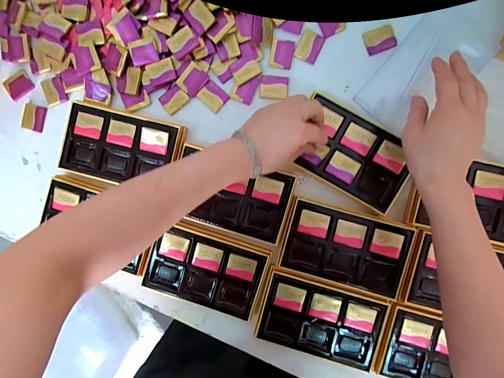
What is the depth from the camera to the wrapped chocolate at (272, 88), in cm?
45.1
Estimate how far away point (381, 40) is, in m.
0.436
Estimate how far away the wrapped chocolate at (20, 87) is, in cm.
48.3
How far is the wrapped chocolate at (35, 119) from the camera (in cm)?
48.1
